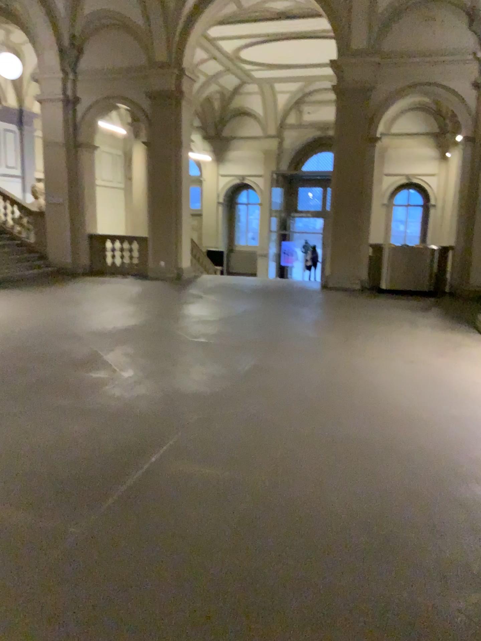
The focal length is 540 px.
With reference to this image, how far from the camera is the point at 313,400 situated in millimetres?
4551

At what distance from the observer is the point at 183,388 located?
478cm

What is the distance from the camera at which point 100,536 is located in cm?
258

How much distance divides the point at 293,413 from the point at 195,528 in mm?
1743

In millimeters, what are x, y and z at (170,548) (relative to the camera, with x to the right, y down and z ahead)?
(-324, 1101, 2506)

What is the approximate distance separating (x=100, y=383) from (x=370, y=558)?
3.05 meters

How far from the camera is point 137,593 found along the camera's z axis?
2.20 metres

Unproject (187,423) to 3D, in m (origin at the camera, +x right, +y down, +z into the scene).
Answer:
(-0.39, 0.82, 4.02)

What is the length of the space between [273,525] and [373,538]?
50cm

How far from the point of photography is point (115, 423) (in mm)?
3963

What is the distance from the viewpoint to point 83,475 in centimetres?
317

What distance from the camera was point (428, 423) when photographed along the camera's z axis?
414 centimetres

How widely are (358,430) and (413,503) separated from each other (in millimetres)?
1020

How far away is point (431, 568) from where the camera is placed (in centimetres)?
241

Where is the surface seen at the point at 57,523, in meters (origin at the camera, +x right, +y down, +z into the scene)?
(-0.91, 1.05, 2.68)

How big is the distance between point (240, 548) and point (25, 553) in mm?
984

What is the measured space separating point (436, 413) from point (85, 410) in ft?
9.21

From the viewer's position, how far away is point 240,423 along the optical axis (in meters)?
4.05
